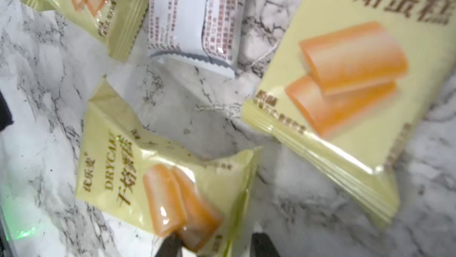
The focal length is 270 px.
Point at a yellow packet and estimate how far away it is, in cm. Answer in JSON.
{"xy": [147, 182], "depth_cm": 9.1}
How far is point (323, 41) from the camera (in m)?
0.082
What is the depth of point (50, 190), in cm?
18.0
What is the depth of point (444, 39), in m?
0.070
